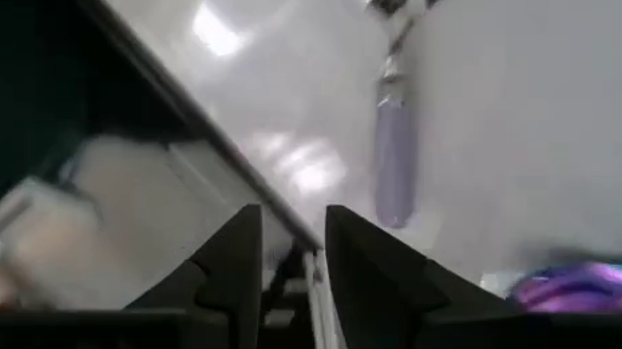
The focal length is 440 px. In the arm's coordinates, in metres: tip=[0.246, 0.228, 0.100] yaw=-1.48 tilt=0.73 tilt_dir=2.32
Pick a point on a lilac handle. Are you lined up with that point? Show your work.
Lilac handle: at (392, 147)
Where the gripper would land if lowered vertically: (429, 55)
Offset right in the picture: about -0.002 m
Offset up in the picture: about -0.046 m
Picture right, in the arm's axes = (cos(yaw), sin(yaw)) = (cos(-1.48), sin(-1.48)) = (0.091, -0.996)
Picture up, in the arm's axes = (-sin(yaw), cos(yaw)) = (0.996, 0.091)
Move = offset right * picture right + offset up * picture up = -0.002 * (0.091, -0.996) + (-0.046) * (0.996, 0.091) = (-0.046, -0.002) m
Goal = tip + move = (0.246, 0.228) + (-0.046, -0.002) = (0.200, 0.226) m
Length of the move = sqrt((-0.046)^2 + (-0.002)^2) = 0.046 m
Lined up (within 0.02 m)? 0.046 >= 0.02, so no
